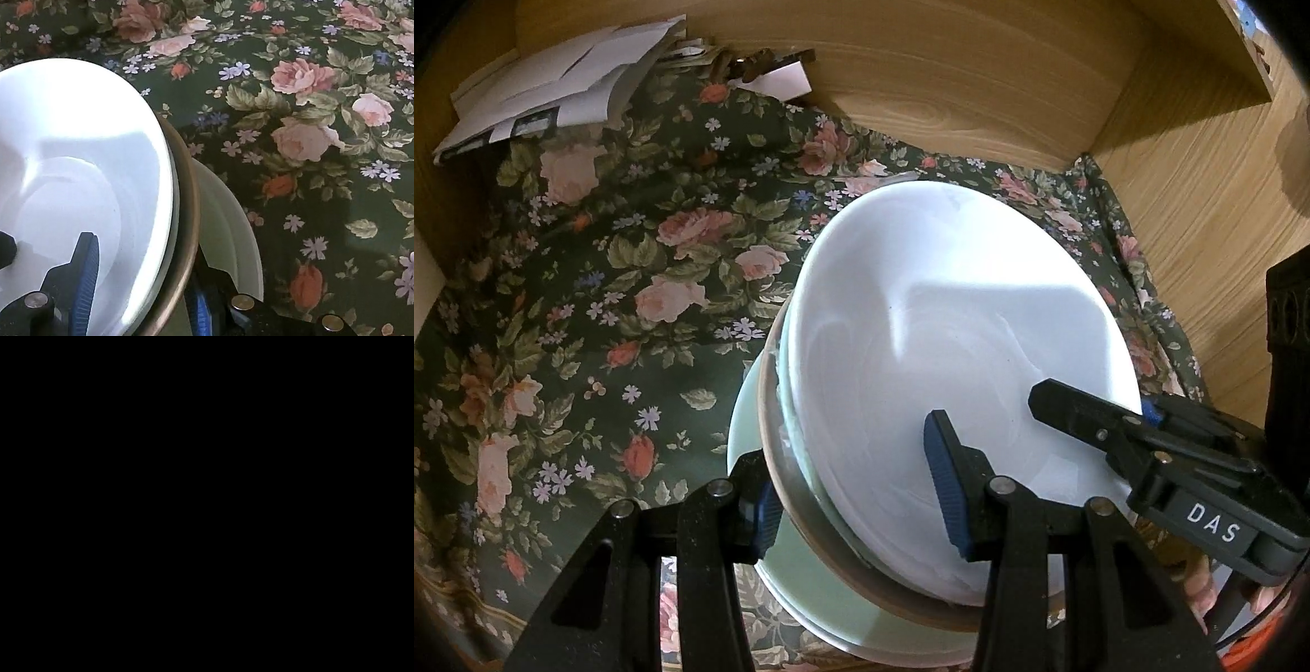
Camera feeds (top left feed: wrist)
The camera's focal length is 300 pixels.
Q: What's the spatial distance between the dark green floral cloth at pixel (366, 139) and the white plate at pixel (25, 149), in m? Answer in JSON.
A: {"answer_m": 0.221}
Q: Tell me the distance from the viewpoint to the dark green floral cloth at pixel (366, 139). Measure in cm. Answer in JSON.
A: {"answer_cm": 19.8}
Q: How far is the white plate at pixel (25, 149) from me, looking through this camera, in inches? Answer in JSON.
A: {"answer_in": 5.6}
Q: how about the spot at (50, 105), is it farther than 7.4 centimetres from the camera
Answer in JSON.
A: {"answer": true}
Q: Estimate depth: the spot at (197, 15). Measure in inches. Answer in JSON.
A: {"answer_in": 13.2}
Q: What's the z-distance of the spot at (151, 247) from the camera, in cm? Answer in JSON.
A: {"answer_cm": 8.2}
